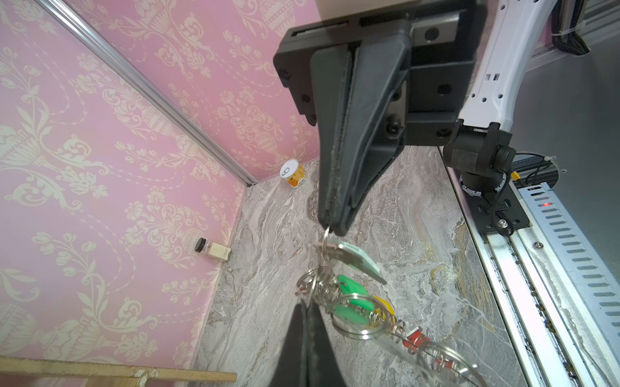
**What is the true 3D distance from the spot at pixel (550, 324) to the spot at pixel (374, 109)?
(1) 1.15 m
(2) 0.69 m
(3) 0.42 m
(4) 0.25 m**
3

**Please give distance of the spot at pixel (524, 195) from the spot at pixel (185, 81).
(1) 0.20 m
(2) 0.42 m
(3) 1.81 m
(4) 0.88 m**
4

**Please tell me the depth of the spot at pixel (526, 257) as seen from the camera.
(1) 0.71 m
(2) 1.47 m
(3) 3.05 m
(4) 0.34 m**
4

**How far is the spot at pixel (156, 226) from where the picture was taken?
(1) 0.93 m
(2) 0.63 m
(3) 0.43 m
(4) 0.29 m**
2

**What's nearer the camera in this picture, the spot at pixel (550, 324) or the spot at pixel (374, 109)?
(1) the spot at pixel (374, 109)
(2) the spot at pixel (550, 324)**
1

